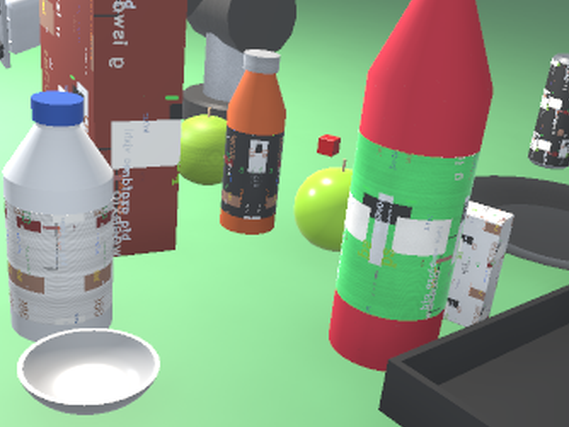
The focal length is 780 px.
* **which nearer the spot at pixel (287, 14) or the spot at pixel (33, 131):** spot at pixel (33, 131)
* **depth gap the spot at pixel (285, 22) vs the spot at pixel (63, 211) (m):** 0.475
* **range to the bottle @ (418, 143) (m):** 0.453
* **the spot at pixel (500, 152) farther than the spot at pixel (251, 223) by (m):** 0.331
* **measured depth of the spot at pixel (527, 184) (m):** 0.864
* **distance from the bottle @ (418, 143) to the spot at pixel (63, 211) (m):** 0.212
